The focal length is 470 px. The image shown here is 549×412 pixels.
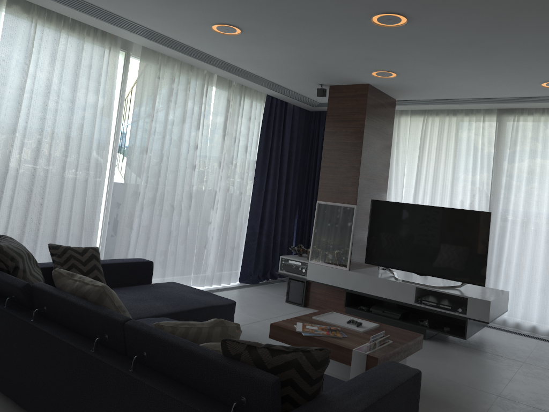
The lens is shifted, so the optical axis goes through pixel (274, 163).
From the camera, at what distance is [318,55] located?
173 inches

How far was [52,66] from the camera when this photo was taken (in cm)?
409

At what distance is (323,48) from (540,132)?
306cm

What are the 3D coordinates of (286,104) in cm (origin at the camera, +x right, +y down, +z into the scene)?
(17, -85, 685)

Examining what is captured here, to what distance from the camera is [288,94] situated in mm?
6220

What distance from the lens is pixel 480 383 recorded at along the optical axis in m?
3.55

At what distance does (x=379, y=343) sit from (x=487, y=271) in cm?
325

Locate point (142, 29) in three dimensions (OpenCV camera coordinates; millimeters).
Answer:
(-1177, -1197, 4234)

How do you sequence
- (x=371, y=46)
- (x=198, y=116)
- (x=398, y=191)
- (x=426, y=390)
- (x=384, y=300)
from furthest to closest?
1. (x=398, y=191)
2. (x=198, y=116)
3. (x=384, y=300)
4. (x=371, y=46)
5. (x=426, y=390)

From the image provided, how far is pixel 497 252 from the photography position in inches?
219

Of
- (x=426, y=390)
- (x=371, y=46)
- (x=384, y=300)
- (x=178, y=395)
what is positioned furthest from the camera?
(x=384, y=300)

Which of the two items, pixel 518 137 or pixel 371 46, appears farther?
pixel 518 137

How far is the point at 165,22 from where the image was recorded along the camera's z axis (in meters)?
3.98

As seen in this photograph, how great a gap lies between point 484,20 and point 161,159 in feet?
10.9

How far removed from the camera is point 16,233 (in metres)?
3.97

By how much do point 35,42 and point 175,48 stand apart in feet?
4.09

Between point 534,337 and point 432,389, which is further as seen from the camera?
point 534,337

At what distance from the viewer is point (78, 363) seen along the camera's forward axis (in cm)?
213

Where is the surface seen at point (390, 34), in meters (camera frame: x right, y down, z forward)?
(0.89, -1.00, 3.65)

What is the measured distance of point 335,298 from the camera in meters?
5.15

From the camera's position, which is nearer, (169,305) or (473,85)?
(169,305)

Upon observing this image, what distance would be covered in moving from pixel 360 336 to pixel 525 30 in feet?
7.86

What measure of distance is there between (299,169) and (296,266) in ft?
6.85
